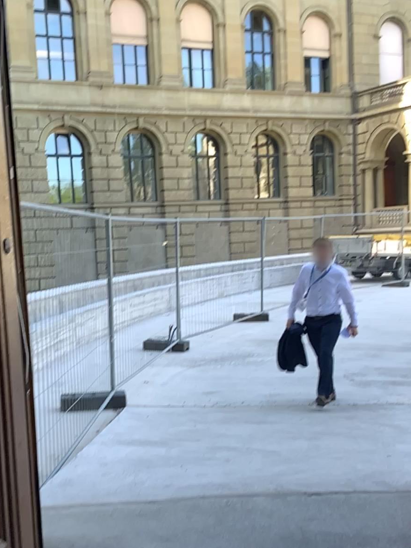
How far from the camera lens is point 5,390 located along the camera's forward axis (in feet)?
8.87

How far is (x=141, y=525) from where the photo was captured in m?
3.52

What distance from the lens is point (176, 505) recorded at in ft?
12.5

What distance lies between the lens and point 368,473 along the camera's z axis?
422 cm
